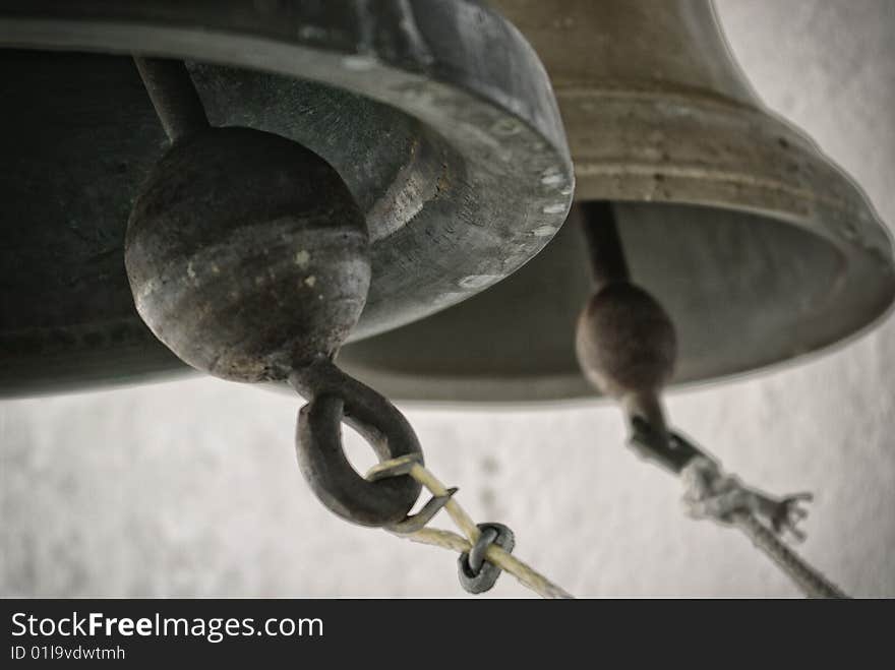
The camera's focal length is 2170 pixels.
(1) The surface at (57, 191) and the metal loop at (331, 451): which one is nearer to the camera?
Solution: The metal loop at (331, 451)
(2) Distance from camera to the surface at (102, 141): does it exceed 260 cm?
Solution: No
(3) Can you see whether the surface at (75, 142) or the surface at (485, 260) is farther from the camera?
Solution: The surface at (75, 142)
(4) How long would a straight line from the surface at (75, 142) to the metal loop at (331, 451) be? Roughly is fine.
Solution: Approximately 33 cm
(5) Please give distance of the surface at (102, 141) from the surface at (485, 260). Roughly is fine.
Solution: Approximately 26 cm
